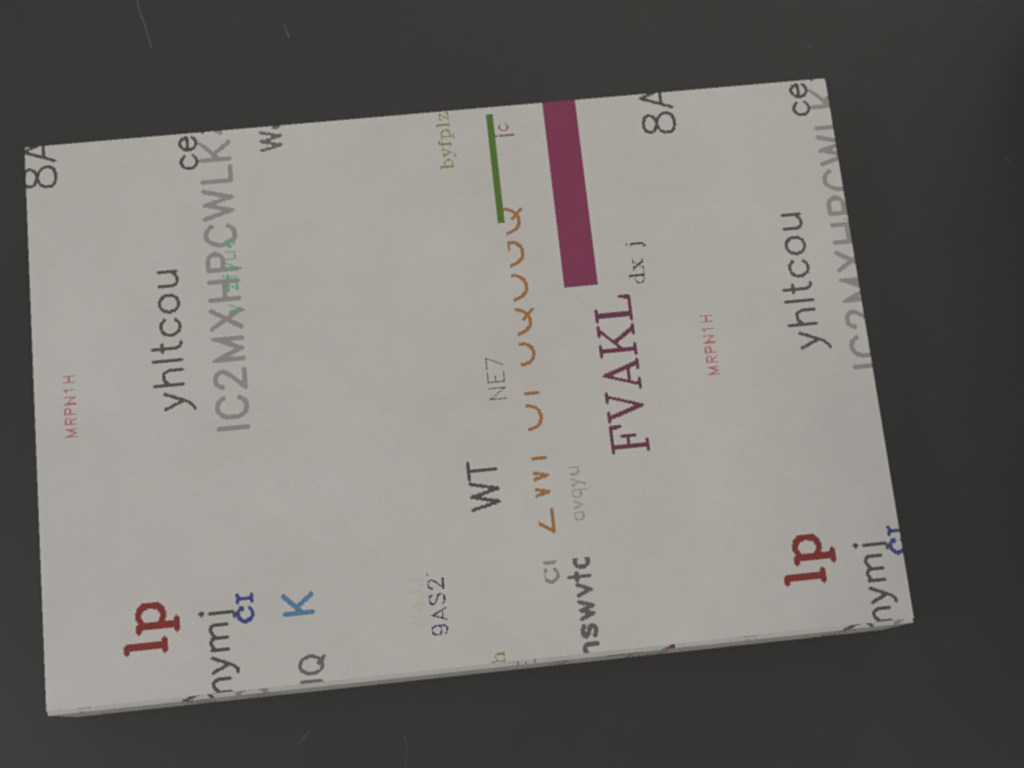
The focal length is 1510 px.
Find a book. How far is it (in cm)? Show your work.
Pixel: (451, 397)
Opposite edges: (36, 433), (870, 361)
Apparent span = √((870 − 36)² + (433 − 361)²) = 837 px
Physical span ≈ 21.1 cm
Distance = focal length × physical span / apparent span = 1510 × 21.1 / 837 = 38.1 cm
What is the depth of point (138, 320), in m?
0.381
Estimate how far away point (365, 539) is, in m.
0.371
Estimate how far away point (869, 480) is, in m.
0.379
